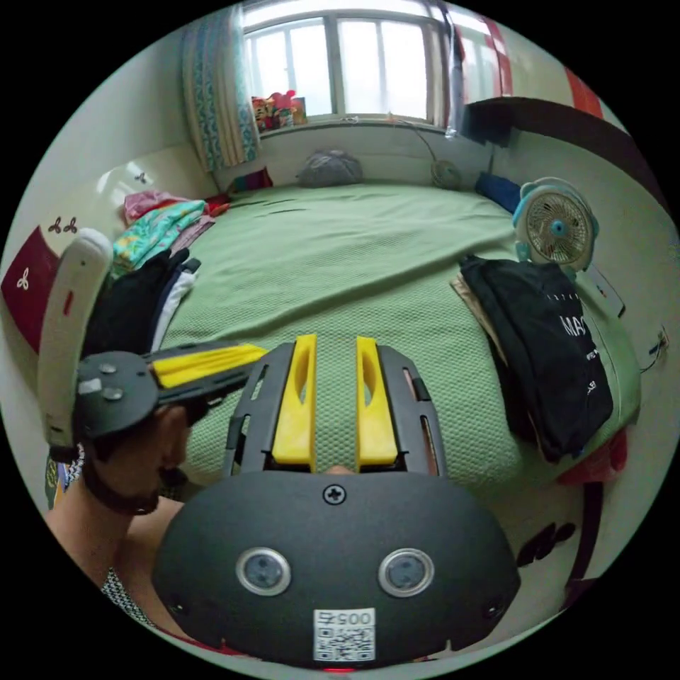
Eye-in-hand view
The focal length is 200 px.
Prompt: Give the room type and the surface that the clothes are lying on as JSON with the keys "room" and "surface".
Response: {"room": "bedroom", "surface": "bed with a green textured cover"}

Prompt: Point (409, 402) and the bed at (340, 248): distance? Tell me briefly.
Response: About 17.6 inches apart.

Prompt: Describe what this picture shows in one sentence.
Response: A fisheye view shows black grippers with yellow tips in front of a bed with a green cover, with piles of folded clothes and a small fan on it and a curtained window behind.

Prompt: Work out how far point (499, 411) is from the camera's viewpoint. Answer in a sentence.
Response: The depth is 7.9 inches.

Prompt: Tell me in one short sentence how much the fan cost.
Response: The photo can't show what the fan cost.

